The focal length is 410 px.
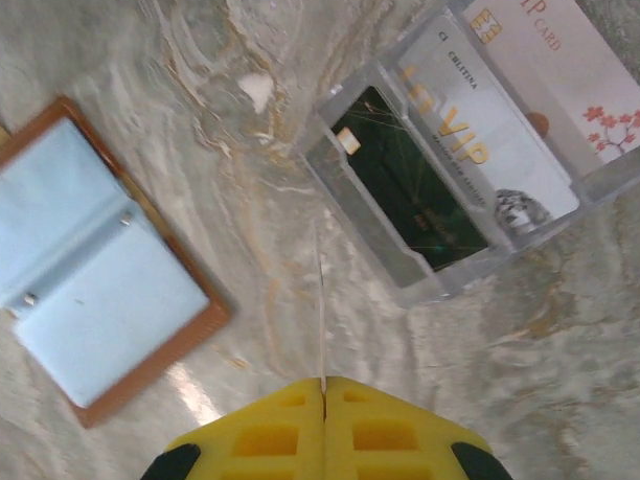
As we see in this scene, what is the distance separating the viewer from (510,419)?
21.6 cm

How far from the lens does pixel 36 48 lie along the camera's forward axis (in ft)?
0.766

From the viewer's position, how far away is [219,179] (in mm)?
227

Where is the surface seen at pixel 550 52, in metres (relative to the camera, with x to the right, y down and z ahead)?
(0.091, -0.074, 0.160)

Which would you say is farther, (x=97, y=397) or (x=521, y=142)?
(x=97, y=397)

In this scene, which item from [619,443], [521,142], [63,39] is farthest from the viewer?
[63,39]

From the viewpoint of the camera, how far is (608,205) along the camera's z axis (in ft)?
0.700

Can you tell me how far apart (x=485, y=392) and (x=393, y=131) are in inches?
5.76

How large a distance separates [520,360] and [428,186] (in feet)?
0.367

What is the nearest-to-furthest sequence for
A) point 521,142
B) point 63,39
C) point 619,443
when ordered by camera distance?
1. point 521,142
2. point 619,443
3. point 63,39

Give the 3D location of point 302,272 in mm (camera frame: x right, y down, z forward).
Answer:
(-9, 18, 223)

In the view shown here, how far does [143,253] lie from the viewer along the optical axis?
21.8 cm

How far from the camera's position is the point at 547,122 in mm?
169

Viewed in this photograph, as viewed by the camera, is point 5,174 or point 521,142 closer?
point 521,142

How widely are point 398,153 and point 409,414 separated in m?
0.131

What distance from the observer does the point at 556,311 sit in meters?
0.215

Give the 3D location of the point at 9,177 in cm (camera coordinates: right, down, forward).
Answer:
(-17.5, -3.5, 22.9)

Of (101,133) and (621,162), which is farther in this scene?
(101,133)

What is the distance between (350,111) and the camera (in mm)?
188

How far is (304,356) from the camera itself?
22.3 centimetres

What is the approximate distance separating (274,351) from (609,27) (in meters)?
0.248

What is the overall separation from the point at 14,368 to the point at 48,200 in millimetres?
100

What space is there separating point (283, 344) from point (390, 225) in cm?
9.1
